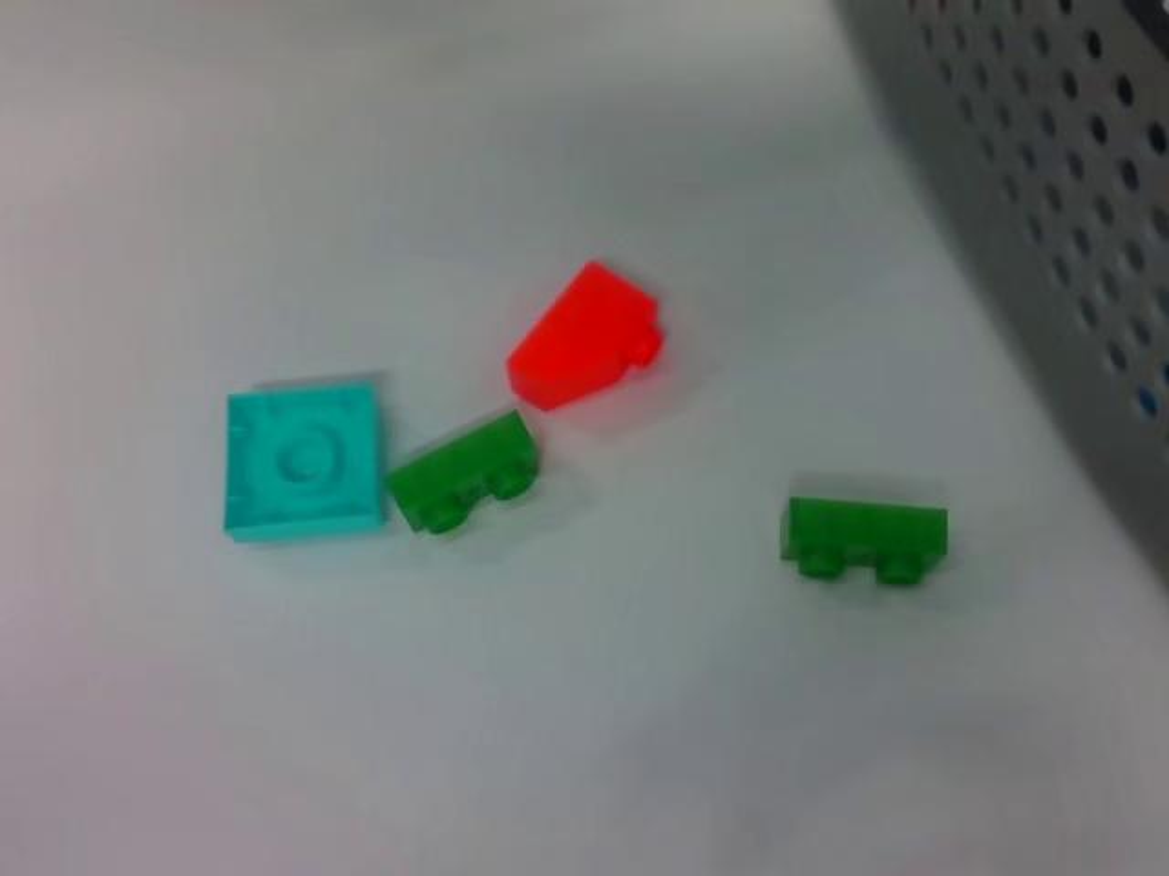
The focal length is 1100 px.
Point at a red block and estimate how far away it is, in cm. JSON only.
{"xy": [598, 329], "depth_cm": 24.2}
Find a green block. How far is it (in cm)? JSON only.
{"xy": [494, 460], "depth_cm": 23.3}
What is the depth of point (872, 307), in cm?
25.7
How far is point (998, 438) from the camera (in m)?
0.244
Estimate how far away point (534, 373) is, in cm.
23.9
